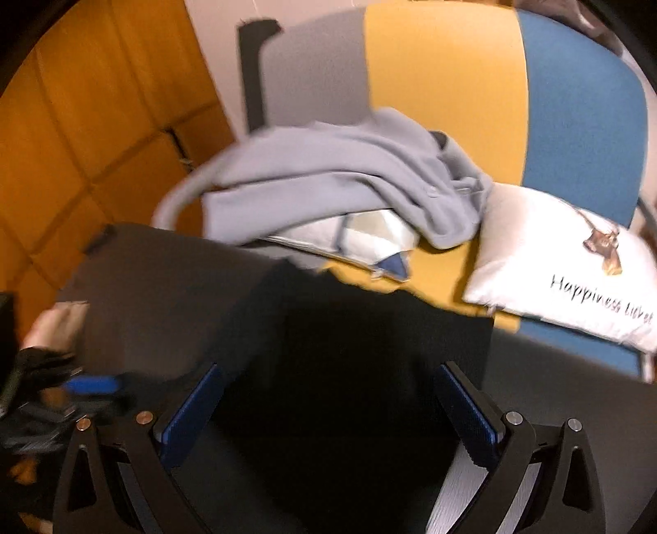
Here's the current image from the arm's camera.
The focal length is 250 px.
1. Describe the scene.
A gripper with two open jaws is over a dark surface with a black cloth on it. Behind it is a seat with grey, yellow and blue sections, holding a crumpled grey garment, a patterned cushion and a white pillow with a deer and printed words. An orange-brown panelled surface is on the left, and part of a hand shows near the left edge.
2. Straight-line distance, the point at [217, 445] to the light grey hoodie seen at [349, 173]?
44.5 cm.
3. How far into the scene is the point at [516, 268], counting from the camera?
30.2 cm.
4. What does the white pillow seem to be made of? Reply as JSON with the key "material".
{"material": "fabric"}
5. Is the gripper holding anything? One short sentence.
No, the gripper's jaws are open with nothing held between them.
